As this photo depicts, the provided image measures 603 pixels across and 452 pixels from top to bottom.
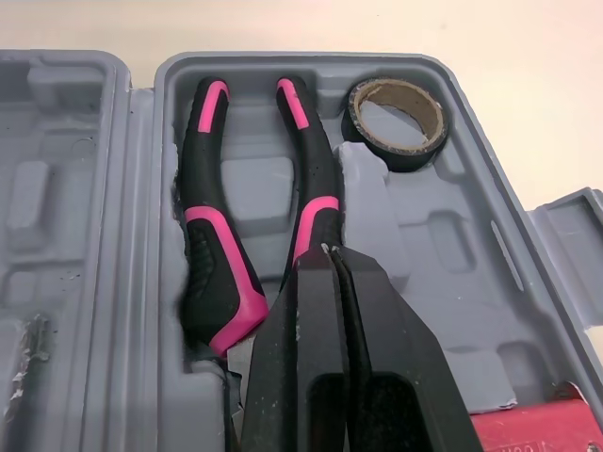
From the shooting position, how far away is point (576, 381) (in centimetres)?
10.4

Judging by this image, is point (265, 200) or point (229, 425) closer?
point (229, 425)

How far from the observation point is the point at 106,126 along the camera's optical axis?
0.117m

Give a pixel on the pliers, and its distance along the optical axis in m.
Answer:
(215,273), 0.102 m

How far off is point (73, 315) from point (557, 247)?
14.2 cm

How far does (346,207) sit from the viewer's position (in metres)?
0.119

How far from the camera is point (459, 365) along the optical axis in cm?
10.1

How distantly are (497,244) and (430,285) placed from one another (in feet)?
0.097

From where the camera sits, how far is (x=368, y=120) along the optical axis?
145 millimetres

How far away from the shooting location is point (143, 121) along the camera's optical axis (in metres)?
0.125

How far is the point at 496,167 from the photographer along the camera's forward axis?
0.130 m

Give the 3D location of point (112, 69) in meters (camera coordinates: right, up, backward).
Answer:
(-0.066, 0.056, -0.127)

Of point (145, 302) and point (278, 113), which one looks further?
point (278, 113)

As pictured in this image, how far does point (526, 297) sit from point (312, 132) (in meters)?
0.088

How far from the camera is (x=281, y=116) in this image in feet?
0.474

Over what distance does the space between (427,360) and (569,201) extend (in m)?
0.089

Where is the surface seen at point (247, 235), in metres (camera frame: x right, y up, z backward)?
(-0.018, -0.002, -0.120)

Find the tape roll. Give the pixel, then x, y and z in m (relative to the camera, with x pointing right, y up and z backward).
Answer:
[388, 152], at (0.032, 0.028, -0.135)

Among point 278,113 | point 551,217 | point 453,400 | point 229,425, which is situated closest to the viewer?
point 453,400
